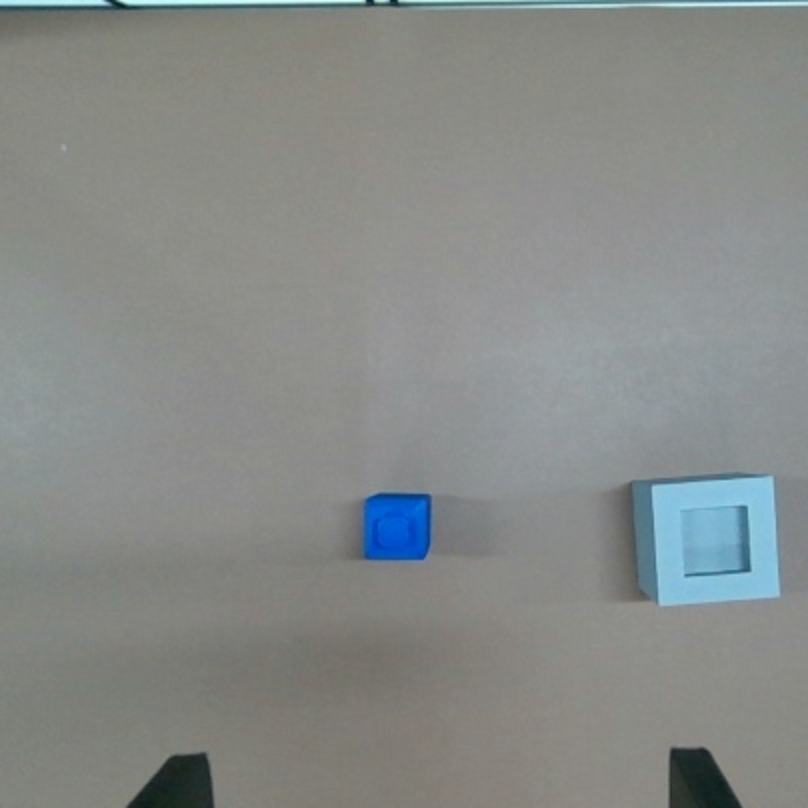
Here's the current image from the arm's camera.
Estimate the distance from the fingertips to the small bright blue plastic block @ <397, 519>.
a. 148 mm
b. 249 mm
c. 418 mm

c.

